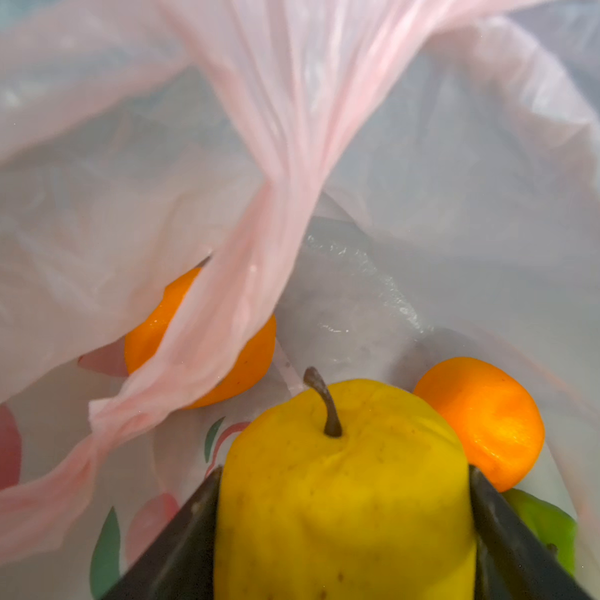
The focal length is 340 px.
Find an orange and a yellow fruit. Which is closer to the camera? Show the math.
Orange: at (483, 403), depth ~ 18.6 cm
Yellow fruit: at (346, 515), depth ~ 7.0 cm
Comparison: 7.0 < 18.6
Closer to the camera: yellow fruit
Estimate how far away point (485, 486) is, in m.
0.09
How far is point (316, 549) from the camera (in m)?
0.07
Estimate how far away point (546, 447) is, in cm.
20.3
